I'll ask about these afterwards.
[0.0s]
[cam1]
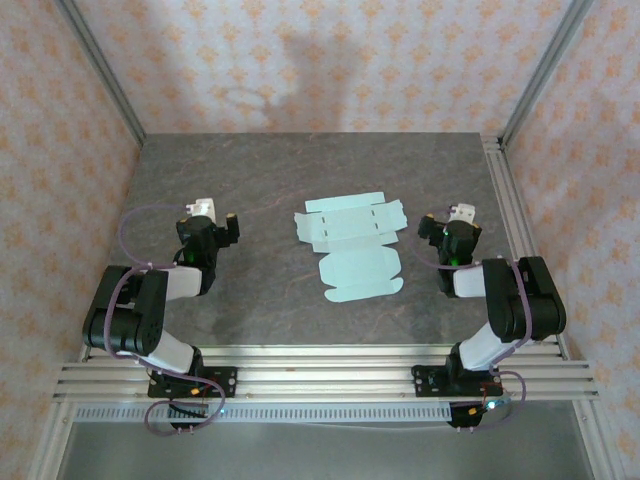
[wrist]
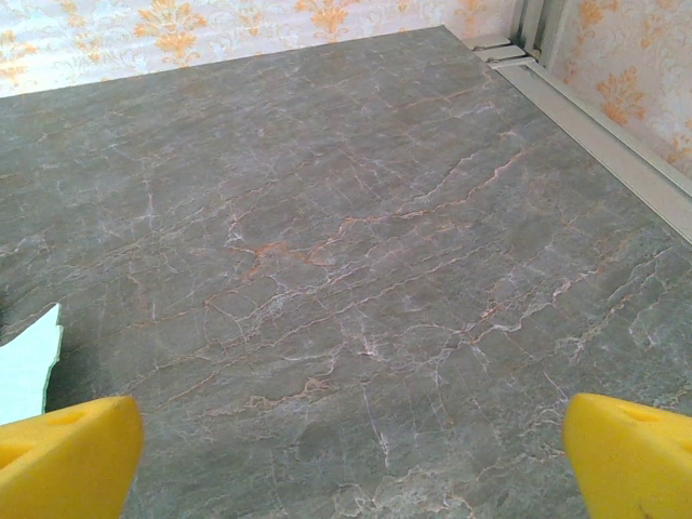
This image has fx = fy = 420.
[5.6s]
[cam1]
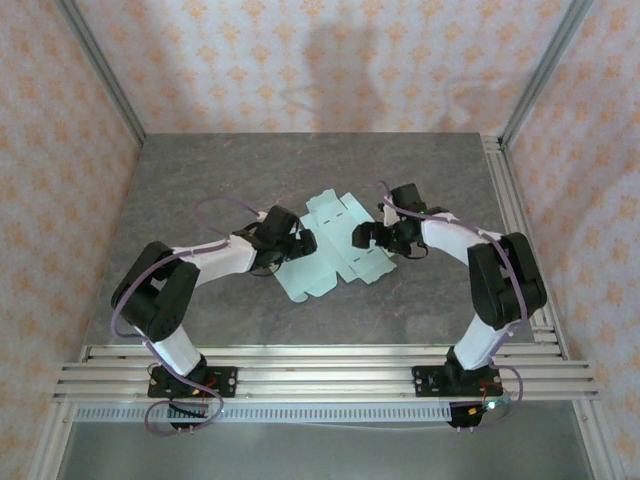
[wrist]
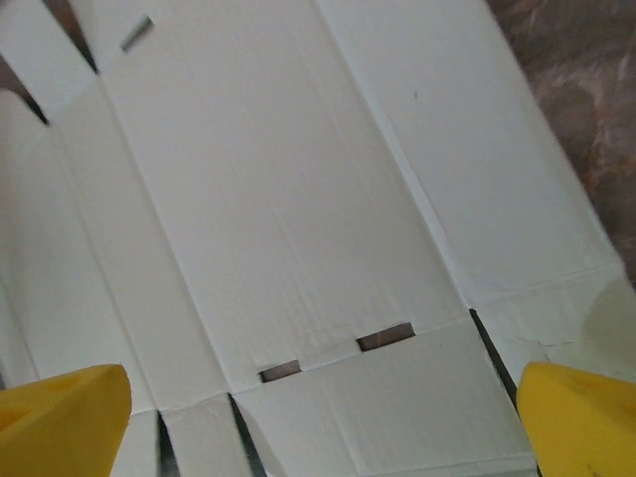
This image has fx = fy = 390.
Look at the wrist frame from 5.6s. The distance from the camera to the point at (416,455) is 0.123 metres.
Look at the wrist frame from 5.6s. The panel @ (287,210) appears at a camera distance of 0.134 metres.
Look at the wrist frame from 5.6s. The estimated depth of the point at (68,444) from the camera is 0.072 metres.
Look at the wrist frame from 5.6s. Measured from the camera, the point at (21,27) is 0.193 metres away.
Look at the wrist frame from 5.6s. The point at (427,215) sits 0.113 metres from the camera.
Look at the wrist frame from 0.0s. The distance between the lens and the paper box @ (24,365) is 0.173 metres.
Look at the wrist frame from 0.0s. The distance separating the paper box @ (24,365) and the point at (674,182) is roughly 0.364 metres.
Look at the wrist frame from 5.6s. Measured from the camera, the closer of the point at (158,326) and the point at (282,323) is the point at (282,323).
